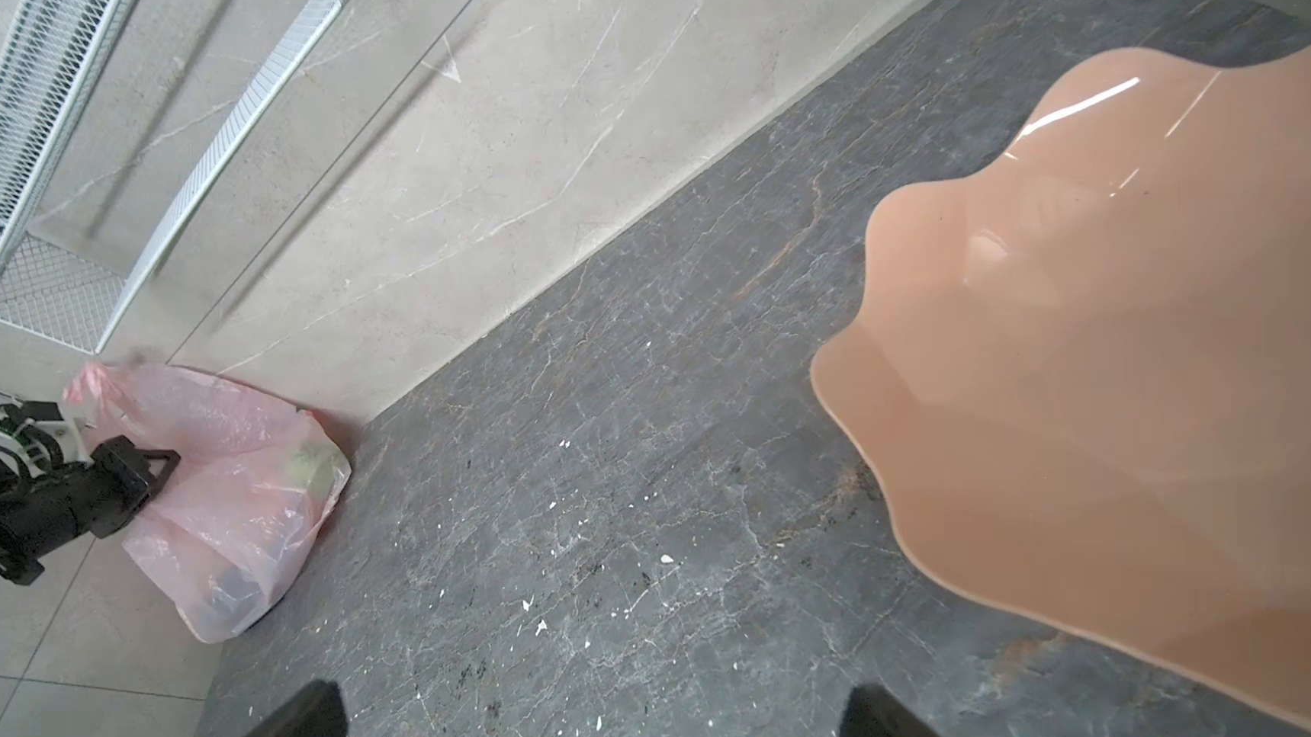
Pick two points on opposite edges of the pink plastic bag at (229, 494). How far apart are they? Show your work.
True span ~ 35.1 cm
Edge pixels: (121, 362), (296, 576)
Apparent span = sqrt((296 - 121)**2 + (576 - 362)**2) = 276 px
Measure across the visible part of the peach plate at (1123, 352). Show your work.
True span ~ 23.8 cm
Edge pixels: (1085, 61), (1085, 637)
Apparent span = 637 - 61 = 576 px
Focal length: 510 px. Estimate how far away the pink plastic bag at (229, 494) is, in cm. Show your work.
Distance from the camera = focal length * true span / apparent span = 510 * 35.1 / 276 = 64.9 cm
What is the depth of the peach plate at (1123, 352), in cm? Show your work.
Distance from the camera = focal length * true span / apparent span = 510 * 23.8 / 576 = 21.1 cm
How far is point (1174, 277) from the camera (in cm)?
22.8
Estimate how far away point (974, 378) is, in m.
0.257
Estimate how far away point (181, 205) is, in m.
0.418
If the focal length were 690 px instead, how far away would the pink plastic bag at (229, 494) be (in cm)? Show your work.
Distance from the camera = focal length * true span / apparent span = 690 * 35.1 / 276 = 87.8 cm
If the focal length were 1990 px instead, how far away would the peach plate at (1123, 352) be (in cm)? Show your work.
Distance from the camera = focal length * true span / apparent span = 1990 * 23.8 / 576 = 82.2 cm
